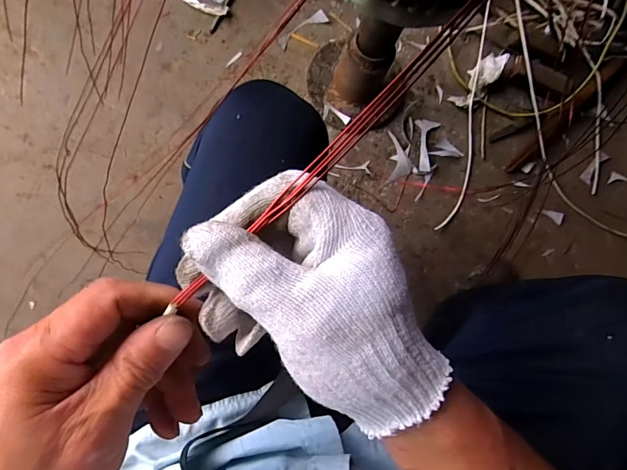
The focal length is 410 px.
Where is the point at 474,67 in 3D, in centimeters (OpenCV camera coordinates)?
(35.6, -37.1, 90.3)

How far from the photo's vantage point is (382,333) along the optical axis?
0.172m

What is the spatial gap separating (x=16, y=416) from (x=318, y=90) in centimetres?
79.5

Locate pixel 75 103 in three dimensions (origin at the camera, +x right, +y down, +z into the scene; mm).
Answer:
(-465, -257, 796)

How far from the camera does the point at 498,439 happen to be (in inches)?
8.02

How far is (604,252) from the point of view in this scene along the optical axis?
900mm

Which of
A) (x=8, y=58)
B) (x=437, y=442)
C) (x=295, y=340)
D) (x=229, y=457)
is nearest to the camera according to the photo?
(x=295, y=340)

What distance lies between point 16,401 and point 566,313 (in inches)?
16.84

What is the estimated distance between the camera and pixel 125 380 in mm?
175

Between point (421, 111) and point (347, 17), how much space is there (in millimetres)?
262

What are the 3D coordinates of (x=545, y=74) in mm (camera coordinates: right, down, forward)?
(520, -361, 916)

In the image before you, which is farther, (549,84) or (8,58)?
(549,84)

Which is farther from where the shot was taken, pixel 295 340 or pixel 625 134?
pixel 625 134

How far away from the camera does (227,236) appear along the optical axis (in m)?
0.170

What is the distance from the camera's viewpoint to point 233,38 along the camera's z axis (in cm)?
85.1

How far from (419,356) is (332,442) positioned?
0.179 metres

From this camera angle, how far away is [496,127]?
91.4 centimetres

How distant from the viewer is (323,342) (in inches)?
6.54

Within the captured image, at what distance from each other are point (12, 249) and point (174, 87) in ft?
1.426

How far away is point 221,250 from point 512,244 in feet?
2.782

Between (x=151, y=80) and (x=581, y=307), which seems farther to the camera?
(x=151, y=80)

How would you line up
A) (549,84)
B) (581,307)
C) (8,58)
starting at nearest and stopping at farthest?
(581,307), (8,58), (549,84)

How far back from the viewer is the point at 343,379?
0.170m
